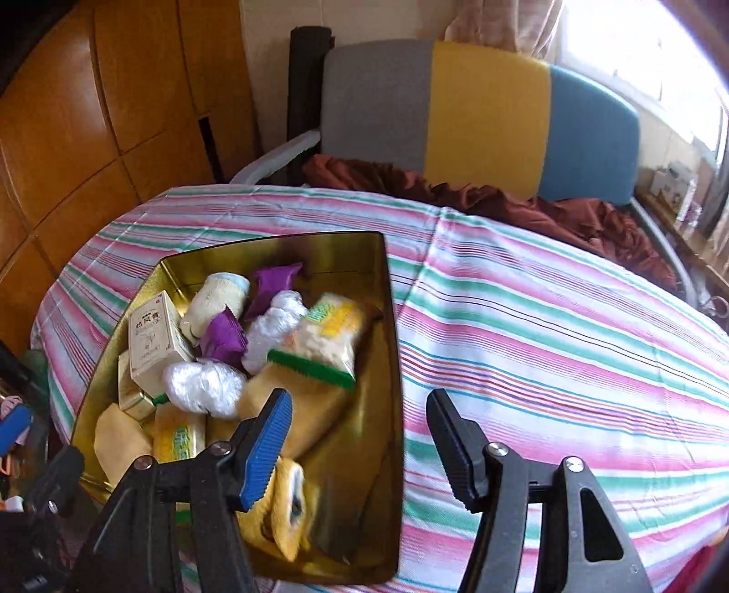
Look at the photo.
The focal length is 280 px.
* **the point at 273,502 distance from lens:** 11.9 cm.
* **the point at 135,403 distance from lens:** 17.5 cm.
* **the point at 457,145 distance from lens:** 69.8 cm.
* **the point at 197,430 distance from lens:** 17.1 cm.
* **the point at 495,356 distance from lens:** 22.3 cm.
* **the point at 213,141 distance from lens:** 88.0 cm.
